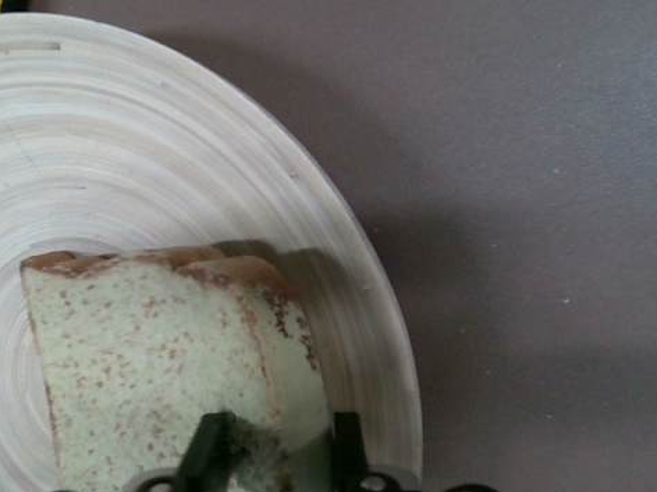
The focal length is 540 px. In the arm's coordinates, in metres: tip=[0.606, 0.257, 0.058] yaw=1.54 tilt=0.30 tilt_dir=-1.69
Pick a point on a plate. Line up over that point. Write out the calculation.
Plate: pixel (27, 134)
Where the gripper would land: (278, 442)
Offset right in the picture ~ -0.117 m
Offset up in the picture ~ 0.101 m
Picture right, in the arm's axes = (cos(yaw), sin(yaw)) = (cos(1.54), sin(1.54)) = (0.031, 1.000)
Picture up, in the arm's axes = (-sin(yaw), cos(yaw)) = (-1.000, 0.031)
Move = offset right * picture right + offset up * picture up = -0.117 * (0.031, 1.000) + 0.101 * (-1.000, 0.031) = (-0.105, -0.114) m
Target = tip + move = (0.606, 0.257) + (-0.105, -0.114) = (0.501, 0.143) m
Length of the move = sqrt((-0.105)**2 + (-0.114)**2) = 0.155 m
Lined up already (within 0.02 m)? 0.155 >= 0.02, so no
